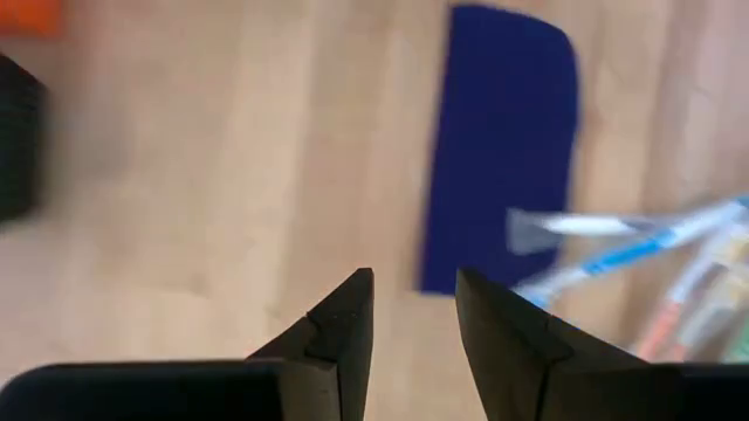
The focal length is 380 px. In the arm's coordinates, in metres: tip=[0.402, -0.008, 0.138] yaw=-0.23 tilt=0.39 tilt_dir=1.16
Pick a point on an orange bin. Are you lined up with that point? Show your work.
Orange bin: pixel (38, 21)
Going straight down, the gripper lands at: (378, 251)
Gap right in the image ~ -0.203 m
Gap up in the image ~ 0.140 m
Image right, in the arm's axes = (cos(yaw), sin(yaw)) = (cos(-0.23), sin(-0.23)) = (0.974, -0.228)
Image up, in the arm's axes = (-sin(yaw), cos(yaw)) = (0.228, 0.974)
Move = gap right * image right + gap up * image up = -0.203 * (0.974, -0.228) + 0.140 * (0.228, 0.974) = (-0.166, 0.183) m
Goal = tip + move = (0.402, -0.008) + (-0.166, 0.183) = (0.236, 0.175) m
Distance to move = sqrt((-0.166)**2 + 0.183**2) = 0.247 m
Lined up (within 0.02 m)? 0.247 >= 0.02, so no
